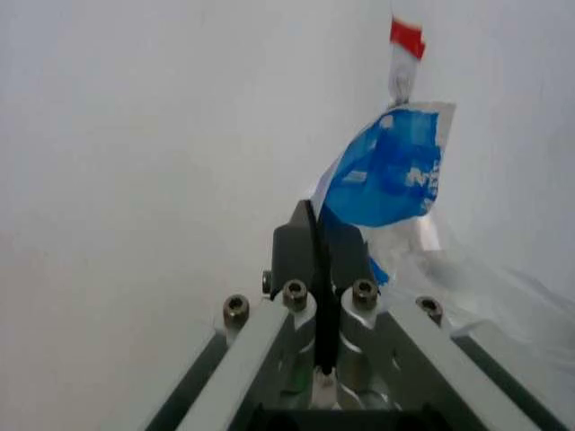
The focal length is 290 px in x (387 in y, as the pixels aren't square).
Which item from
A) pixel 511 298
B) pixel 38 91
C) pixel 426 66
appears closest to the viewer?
pixel 38 91

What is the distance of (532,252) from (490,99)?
0.767 ft

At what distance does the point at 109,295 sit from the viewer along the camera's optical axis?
0.374 m

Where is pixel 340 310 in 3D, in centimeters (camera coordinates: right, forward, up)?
(1.7, 9.1, -2.2)

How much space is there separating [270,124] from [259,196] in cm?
7.5

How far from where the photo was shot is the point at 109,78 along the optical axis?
34.4 cm

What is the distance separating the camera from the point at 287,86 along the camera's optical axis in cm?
39.3

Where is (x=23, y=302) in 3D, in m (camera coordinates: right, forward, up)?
(-0.323, 0.352, -0.080)

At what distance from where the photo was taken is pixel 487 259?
50.5cm

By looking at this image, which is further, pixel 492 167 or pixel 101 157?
pixel 492 167

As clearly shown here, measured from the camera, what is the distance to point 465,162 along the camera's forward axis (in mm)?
471

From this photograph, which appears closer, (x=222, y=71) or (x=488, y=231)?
(x=222, y=71)

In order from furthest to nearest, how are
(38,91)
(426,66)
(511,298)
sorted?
(511,298)
(426,66)
(38,91)

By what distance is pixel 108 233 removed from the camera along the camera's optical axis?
364mm

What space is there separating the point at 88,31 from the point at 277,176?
0.257 metres

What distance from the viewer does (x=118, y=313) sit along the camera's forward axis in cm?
37.9

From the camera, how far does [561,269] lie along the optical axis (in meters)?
0.550

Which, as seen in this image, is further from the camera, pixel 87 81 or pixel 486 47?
pixel 486 47

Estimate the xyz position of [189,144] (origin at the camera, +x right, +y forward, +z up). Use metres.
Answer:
(-0.126, 0.374, 0.069)

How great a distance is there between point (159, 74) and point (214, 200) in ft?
0.438

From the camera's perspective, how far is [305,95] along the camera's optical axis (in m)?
0.400

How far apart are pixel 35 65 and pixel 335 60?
0.363m

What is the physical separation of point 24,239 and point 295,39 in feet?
1.259
